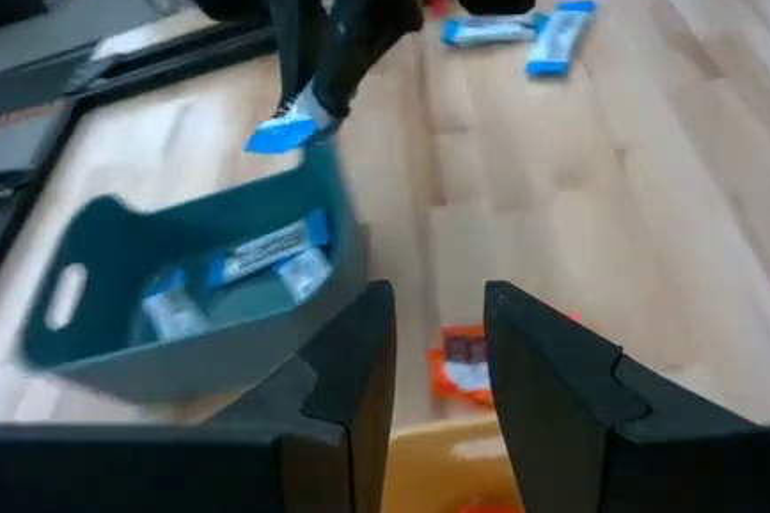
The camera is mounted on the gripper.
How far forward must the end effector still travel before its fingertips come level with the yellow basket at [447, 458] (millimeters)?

Around 86 millimeters forward.

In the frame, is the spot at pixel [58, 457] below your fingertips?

Yes.

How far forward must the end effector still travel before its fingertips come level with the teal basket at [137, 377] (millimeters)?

Around 174 millimeters forward.

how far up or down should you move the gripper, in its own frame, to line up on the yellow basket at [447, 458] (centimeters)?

In the gripper's own frame, the vertical correction needed to align with the yellow basket at [447, 458] is 12.0 centimeters down.

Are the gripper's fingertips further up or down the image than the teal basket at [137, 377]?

In the image, the gripper's fingertips appear further up.

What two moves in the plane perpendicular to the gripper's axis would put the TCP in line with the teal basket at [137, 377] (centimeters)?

The alignment correction needed for the teal basket at [137, 377] in gripper coordinates is 15.3 centimeters left and 14.7 centimeters down.

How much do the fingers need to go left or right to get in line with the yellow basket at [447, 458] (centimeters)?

1.4 centimeters right or so.

